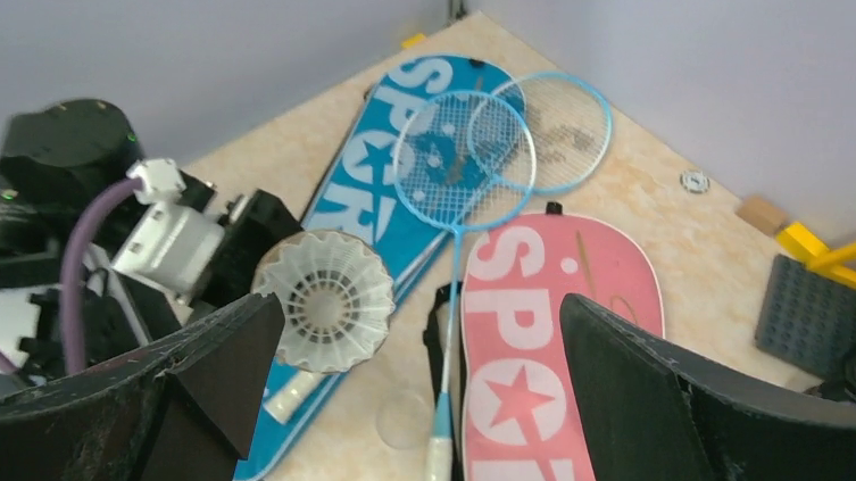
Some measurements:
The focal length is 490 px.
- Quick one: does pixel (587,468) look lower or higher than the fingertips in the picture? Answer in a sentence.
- In the picture, pixel (587,468) appears lower than the fingertips.
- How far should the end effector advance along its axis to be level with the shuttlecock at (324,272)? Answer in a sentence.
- The gripper's remaining advance to be level with the shuttlecock at (324,272) is 6.5 centimeters.
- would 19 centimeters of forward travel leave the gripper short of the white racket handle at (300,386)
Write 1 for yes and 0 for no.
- 0
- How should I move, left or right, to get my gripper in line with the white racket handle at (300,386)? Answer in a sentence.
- Relative to the end effector, the white racket handle at (300,386) falls on the left.
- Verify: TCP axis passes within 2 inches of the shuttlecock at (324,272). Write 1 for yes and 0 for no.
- 0
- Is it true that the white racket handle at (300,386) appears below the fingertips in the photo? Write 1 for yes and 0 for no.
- 1.
